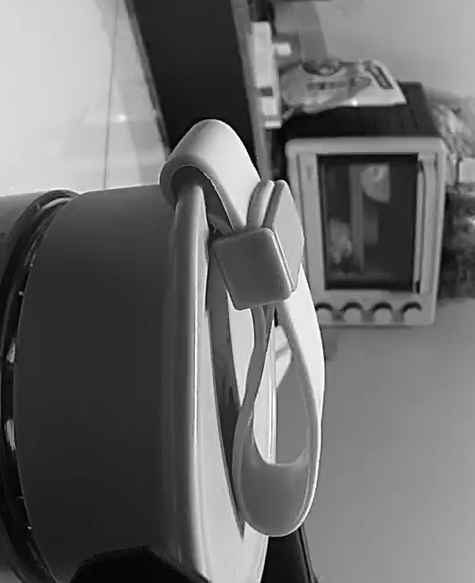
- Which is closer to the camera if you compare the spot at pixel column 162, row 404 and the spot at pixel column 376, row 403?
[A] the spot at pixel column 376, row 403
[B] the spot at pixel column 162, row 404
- B
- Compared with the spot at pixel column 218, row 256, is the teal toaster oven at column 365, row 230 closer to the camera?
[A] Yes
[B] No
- B
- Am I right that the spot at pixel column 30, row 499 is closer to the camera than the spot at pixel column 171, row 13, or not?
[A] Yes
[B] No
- A
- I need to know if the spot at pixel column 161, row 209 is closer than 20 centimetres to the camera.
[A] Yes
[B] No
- A
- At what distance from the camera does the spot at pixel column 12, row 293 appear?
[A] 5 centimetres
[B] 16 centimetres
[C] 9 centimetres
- C
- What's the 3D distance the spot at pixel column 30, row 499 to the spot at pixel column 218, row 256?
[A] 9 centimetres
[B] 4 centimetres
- B
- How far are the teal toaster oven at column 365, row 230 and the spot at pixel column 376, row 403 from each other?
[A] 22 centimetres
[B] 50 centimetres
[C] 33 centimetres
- C
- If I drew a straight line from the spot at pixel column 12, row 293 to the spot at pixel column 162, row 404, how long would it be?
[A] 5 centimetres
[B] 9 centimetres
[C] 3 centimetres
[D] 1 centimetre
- C
